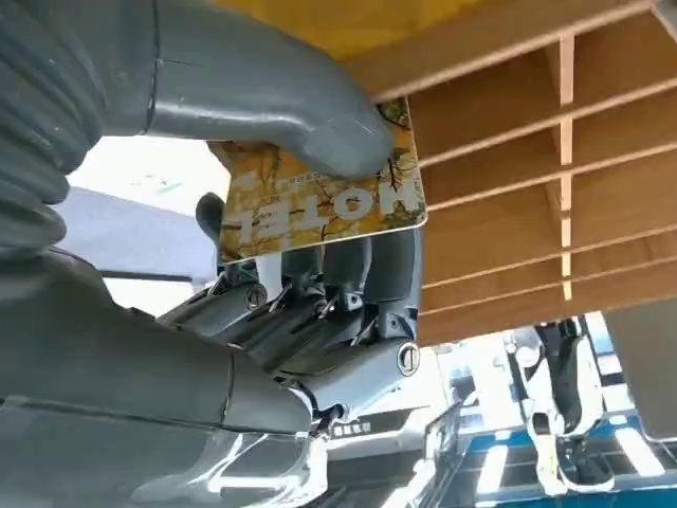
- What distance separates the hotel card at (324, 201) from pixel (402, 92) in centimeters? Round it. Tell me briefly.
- Around 4 centimeters, point to point.
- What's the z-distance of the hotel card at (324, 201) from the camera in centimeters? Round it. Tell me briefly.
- Estimated at 12 centimeters.
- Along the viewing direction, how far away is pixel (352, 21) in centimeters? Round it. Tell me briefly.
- Somewhere near 13 centimeters.
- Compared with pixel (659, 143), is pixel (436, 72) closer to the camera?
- yes
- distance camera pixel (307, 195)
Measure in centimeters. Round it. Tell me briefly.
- I'd estimate 13 centimeters.
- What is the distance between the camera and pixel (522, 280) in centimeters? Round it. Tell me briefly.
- 21 centimeters from the camera.
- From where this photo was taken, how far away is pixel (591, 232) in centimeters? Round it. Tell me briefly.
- That's 18 centimeters.
